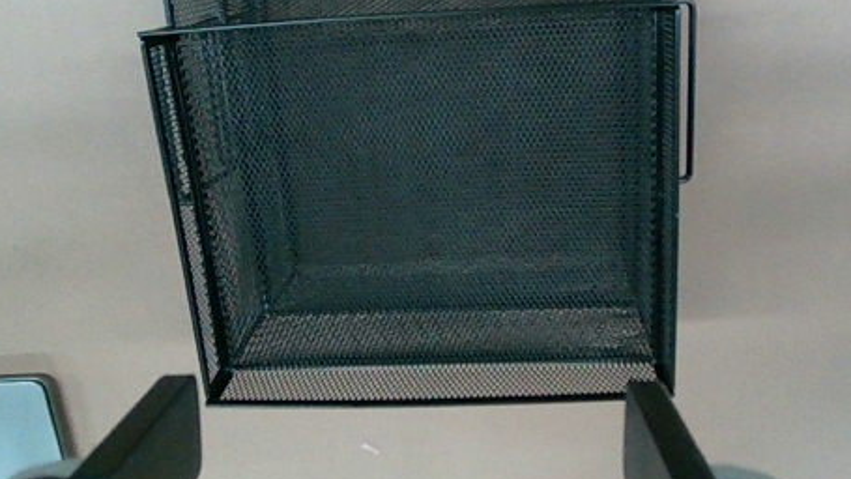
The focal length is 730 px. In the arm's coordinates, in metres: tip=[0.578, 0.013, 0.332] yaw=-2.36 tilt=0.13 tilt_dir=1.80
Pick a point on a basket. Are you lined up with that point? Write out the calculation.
Basket: pixel (425, 57)
Where the gripper would land: (478, 114)
Gap right in the picture ≈ -0.034 m
Gap up in the picture ≈ 0.038 m
Picture right, in the arm's axes = (cos(yaw), sin(yaw)) = (cos(-2.36), sin(-2.36)) = (-0.710, -0.704)
Picture up, in the arm's axes = (-sin(yaw), cos(yaw)) = (0.704, -0.710)
Move = gap right · picture right + gap up · picture up = -0.034 · (-0.710, -0.704) + 0.038 · (0.704, -0.710) = (0.051, -0.003) m
Goal = tip + move = (0.578, 0.013) + (0.051, -0.003) = (0.629, 0.010) m
Distance to move = √(0.051² + (-0.003)²) = 0.051 m
Lined up (within 0.02 m)? 0.051 ≥ 0.02, so no
